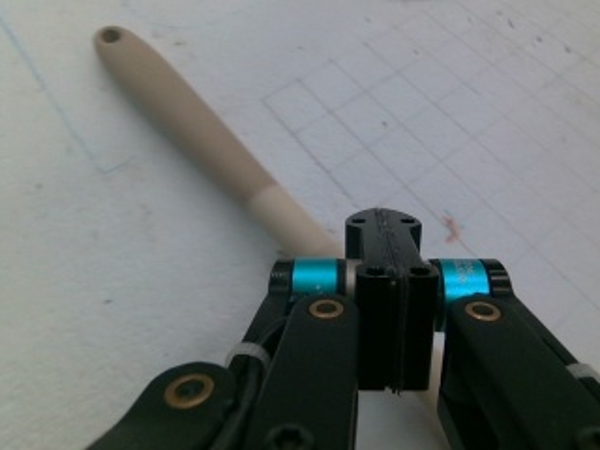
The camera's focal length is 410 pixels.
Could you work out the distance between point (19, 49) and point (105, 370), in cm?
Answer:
It's about 16.0 cm.
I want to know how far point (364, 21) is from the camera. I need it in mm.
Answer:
200 mm from the camera.
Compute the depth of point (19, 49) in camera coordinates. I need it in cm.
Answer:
20.1 cm from the camera.
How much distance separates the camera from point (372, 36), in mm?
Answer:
About 194 mm.
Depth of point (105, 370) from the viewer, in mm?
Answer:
That's 132 mm.
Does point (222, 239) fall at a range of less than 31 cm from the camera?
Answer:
Yes
